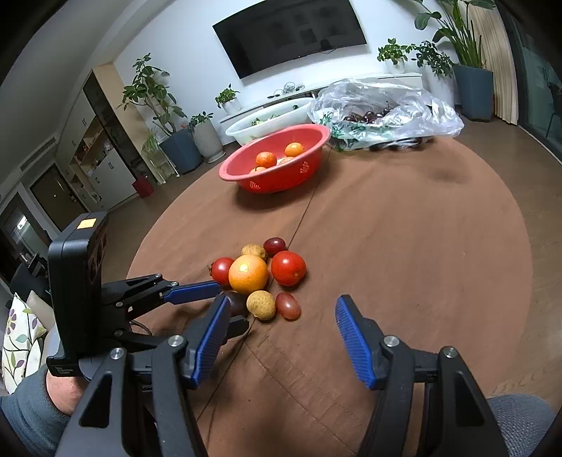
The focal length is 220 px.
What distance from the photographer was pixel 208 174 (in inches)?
21.58

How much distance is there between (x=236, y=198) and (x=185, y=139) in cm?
233.7

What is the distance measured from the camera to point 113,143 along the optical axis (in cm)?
232.7

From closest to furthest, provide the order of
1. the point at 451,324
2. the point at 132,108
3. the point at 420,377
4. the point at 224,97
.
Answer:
the point at 420,377
the point at 451,324
the point at 224,97
the point at 132,108

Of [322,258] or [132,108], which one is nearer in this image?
[322,258]

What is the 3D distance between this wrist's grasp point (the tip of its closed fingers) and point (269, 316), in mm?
53

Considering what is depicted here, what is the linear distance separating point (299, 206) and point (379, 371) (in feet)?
0.799

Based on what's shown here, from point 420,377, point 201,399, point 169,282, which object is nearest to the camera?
point 420,377

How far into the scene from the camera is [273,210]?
0.995 ft

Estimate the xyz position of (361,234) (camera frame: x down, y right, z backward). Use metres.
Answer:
(-0.011, 0.082, -0.214)

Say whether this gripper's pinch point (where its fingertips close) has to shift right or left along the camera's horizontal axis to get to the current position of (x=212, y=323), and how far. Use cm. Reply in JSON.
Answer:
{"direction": "left", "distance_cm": 3.3}

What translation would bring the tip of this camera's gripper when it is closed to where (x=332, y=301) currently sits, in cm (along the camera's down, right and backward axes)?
(1.2, 4.2, -4.6)

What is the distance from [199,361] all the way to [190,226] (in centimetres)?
33.7

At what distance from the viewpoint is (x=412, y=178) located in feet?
0.797

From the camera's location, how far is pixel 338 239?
0.221 m

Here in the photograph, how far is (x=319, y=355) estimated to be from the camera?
14.7 centimetres

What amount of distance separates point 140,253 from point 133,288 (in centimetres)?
26.8

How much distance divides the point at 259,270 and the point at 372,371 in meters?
0.143

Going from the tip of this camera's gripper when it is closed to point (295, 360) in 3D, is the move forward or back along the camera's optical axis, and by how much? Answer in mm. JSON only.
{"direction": "forward", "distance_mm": 21}

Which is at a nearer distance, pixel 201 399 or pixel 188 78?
pixel 201 399

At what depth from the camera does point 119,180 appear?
2.850 meters

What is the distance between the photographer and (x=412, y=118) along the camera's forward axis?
247 millimetres

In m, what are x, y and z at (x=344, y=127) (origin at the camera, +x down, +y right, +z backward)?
(-0.197, 0.104, -0.313)

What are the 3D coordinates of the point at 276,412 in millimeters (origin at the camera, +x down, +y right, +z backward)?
(124, -4, -124)

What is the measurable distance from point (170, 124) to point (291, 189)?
2.612 metres

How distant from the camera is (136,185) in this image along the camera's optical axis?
2.623 meters
